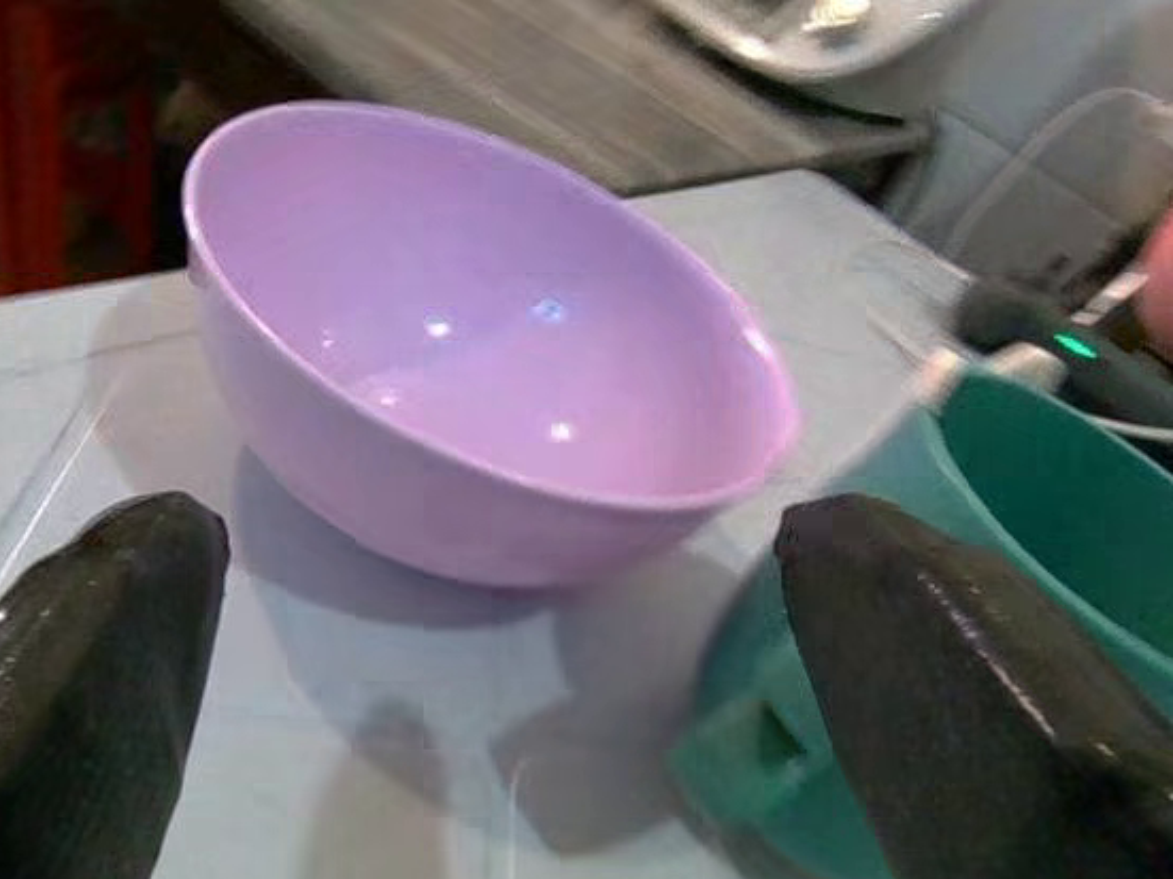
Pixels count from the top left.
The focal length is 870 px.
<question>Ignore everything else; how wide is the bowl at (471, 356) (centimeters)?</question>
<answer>11.6 centimeters.</answer>
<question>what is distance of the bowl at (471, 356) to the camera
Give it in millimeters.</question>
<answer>247 millimeters.</answer>
